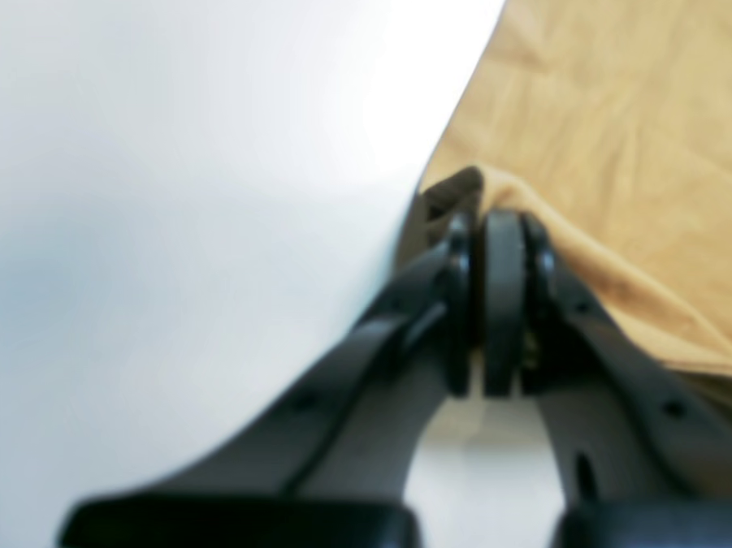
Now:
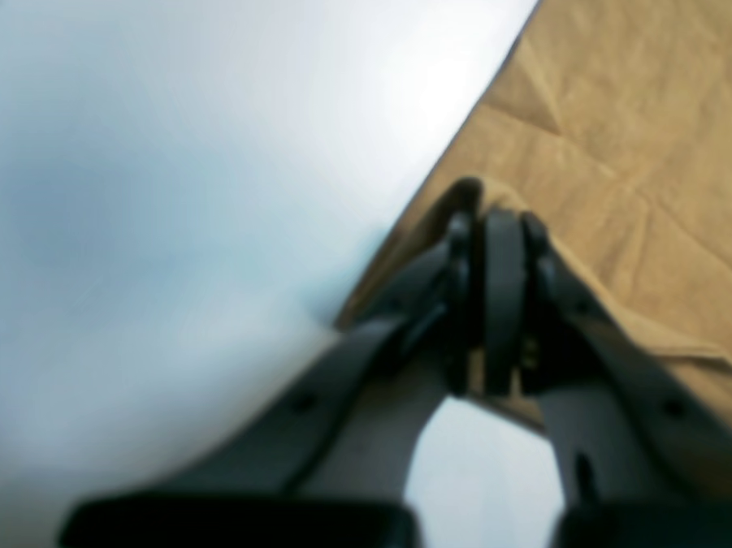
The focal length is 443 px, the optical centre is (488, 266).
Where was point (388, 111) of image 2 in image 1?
[419, 50]
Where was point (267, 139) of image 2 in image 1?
[336, 76]
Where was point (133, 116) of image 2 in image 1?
[246, 68]
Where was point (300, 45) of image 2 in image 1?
[352, 10]
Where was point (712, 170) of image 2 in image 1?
[694, 78]
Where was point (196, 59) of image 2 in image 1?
[283, 27]
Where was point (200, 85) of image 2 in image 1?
[287, 44]
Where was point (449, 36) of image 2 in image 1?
out of view
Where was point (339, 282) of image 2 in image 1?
[396, 176]
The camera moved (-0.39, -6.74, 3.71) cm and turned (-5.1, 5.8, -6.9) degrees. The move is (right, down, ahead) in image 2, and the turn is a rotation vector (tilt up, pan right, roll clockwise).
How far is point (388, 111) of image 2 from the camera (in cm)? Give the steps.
Match in image 1: (419, 50)
Lens distortion: small
Without the rotation = (419, 50) rotated by (5.1, -5.8, 6.9) degrees = (399, -16)
Shift in y = -16 - 111 = -127 px
Pixels from centre = -16 - 266 = -282 px
Depth = (focal length × move down - pixels from centre × move ahead) / shift = (443 × (-6.74) - (-282) × 3.71) / (-127) = (-2985.82 - (-1046.22)) / (-127) = -1939.6 / (-127) = 15.3 cm
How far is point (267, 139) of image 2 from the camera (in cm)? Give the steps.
Match in image 1: (336, 76)
Lens distortion: small
Without the rotation = (336, 76) rotated by (5.1, -5.8, 6.9) degrees = (304, -3)
Shift in y = -3 - 139 = -142 px
Pixels from centre = -3 - 266 = -269 px
Depth = (focal length × move down - pixels from centre × move ahead) / shift = (443 × (-6.74) - (-269) × 3.71) / (-142) = (-2985.82 - (-997.99)) / (-142) = -1987.83 / (-142) = 14.0 cm
